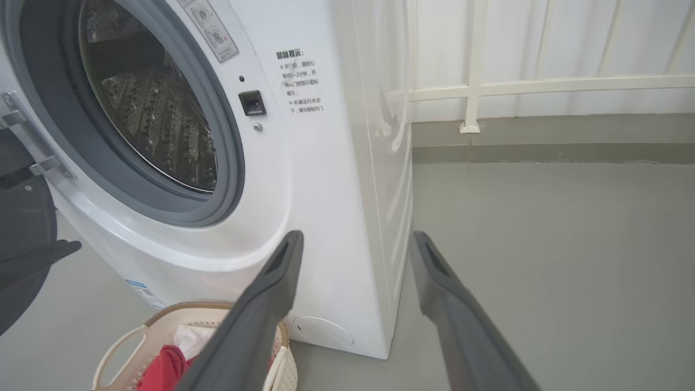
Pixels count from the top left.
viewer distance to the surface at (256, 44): 0.19 m
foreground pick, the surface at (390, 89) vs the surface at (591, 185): the surface at (390, 89)
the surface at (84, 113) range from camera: 0.37 m
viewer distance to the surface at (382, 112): 0.30 m
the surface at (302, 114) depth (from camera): 0.21 m
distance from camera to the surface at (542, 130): 0.84 m
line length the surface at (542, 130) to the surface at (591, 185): 0.24 m
